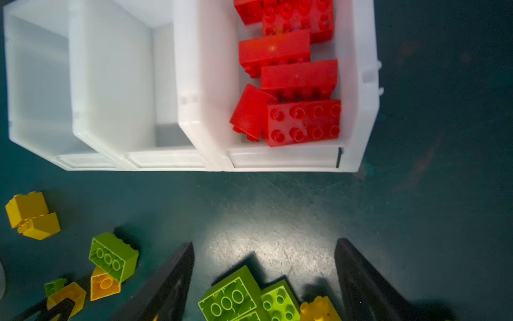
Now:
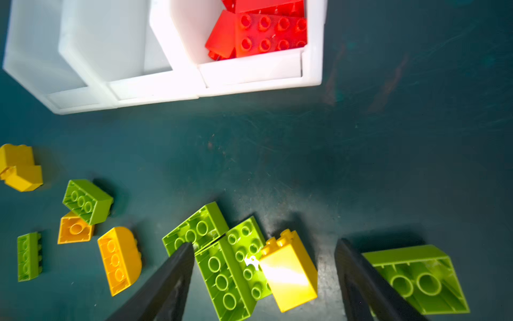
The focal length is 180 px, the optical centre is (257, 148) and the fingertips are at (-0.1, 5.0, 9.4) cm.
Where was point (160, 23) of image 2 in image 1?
[189, 122]
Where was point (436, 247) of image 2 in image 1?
out of view
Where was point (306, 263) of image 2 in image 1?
out of view
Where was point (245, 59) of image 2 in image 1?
[278, 151]
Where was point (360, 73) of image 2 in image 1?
[392, 149]
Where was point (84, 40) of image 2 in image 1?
[98, 118]
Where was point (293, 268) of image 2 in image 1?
out of view
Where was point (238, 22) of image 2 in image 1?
[271, 115]
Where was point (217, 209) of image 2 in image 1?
[249, 275]
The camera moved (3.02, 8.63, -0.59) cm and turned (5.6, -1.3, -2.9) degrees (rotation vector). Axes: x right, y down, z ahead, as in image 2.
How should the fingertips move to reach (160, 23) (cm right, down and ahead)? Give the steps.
Same point in image 1: (189, 122)
Lens distortion: small
Without the rotation = (189, 122) rotated by (-5.6, 1.3, 2.9) degrees = (195, 137)
Shift in y = 137 - 23 = 114 px
Pixels from centre = 137 - 148 = -11 px
Depth = (focal length · move down - pixels from centre · move ahead) / shift = (180 · 8.63 - (-11) · (-0.59)) / 114 = (1553.4 - 6.49) / 114 = 1546.91 / 114 = 13.6 cm
Right of the camera ≈ -7.4 cm
Down from the camera ≈ -8.9 cm
From the fingertips = (right, down, depth) - fingertips = (-7.4, -8.9, 13.6) - (-0.1, 5.0, 9.4) = (-7.3, -13.9, 4.2) cm
Between the fingers? no
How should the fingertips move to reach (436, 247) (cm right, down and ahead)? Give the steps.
Same point in image 1: out of view, so can't triangulate
Depth by eye ≈ 12.9 cm
Right of the camera ≈ 12.9 cm
Down from the camera ≈ 6.7 cm
From the fingertips = (right, down, depth) - fingertips = (12.9, 6.7, 12.9) - (-0.1, 5.0, 9.4) = (13.0, 1.7, 3.5) cm
Between the fingers? no
